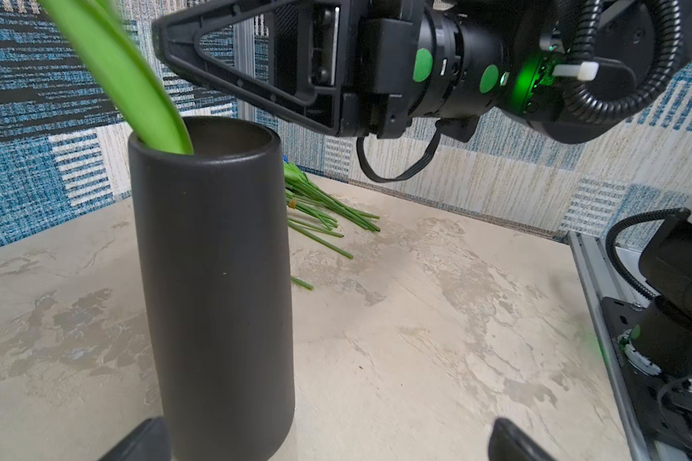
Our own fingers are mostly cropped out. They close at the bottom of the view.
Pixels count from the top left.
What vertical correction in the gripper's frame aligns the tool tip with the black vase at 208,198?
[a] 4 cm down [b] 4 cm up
[b]
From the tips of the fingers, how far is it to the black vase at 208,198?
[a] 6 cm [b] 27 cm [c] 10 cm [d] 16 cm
[c]
